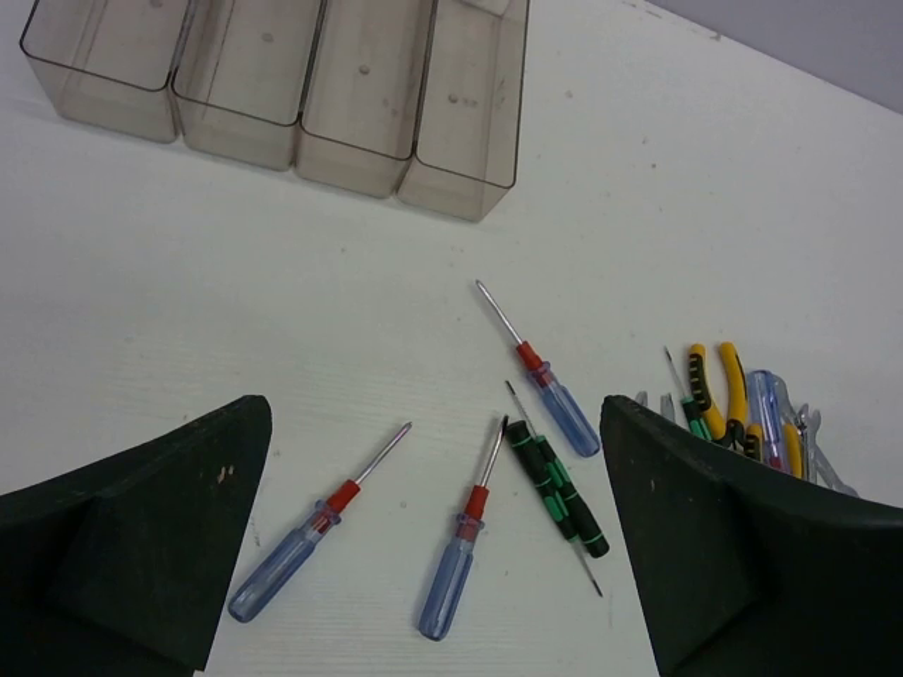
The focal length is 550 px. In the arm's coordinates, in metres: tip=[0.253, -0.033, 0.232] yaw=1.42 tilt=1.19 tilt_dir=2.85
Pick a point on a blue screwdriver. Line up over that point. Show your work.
Blue screwdriver: at (440, 607)
Spot straight below the gripper: (324, 465)
Gap right in the image ≈ 0.079 m
Gap up in the image ≈ -0.091 m
Image right, in the arm's axes = (cos(yaw), sin(yaw)) = (cos(1.42), sin(1.42)) = (0.150, 0.989)
Image up, in the arm's axes = (-sin(yaw), cos(yaw)) = (-0.989, 0.150)
Move = gap right · image right + gap up · image up = 0.079 · (0.150, 0.989) + (-0.091) · (-0.989, 0.150) = (0.102, 0.064) m
New position = tip + move = (0.253, -0.033) + (0.102, 0.064) = (0.355, 0.031) m
Distance to move = √(0.102² + 0.064²) = 0.120 m
Lined up to begin with (within 0.02 m)? 0.120 ≥ 0.02, so no
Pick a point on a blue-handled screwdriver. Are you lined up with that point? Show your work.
Blue-handled screwdriver: at (556, 398)
Spot straight below the gripper: (324, 465)
Gap right in the image ≈ 0.171 m
Gap up in the image ≈ 0.054 m
Image right, in the arm's axes = (cos(yaw), sin(yaw)) = (cos(1.42), sin(1.42)) = (0.150, 0.989)
Image up, in the arm's axes = (-sin(yaw), cos(yaw)) = (-0.989, 0.150)
Move = gap right · image right + gap up · image up = 0.171 · (0.150, 0.989) + 0.054 · (-0.989, 0.150) = (-0.028, 0.177) m
New position = tip + move = (0.253, -0.033) + (-0.028, 0.177) = (0.225, 0.144) m
Distance to move = √((-0.028)² + 0.177²) = 0.179 m
Lined up (within 0.02 m)? 0.179 ≥ 0.02, so no
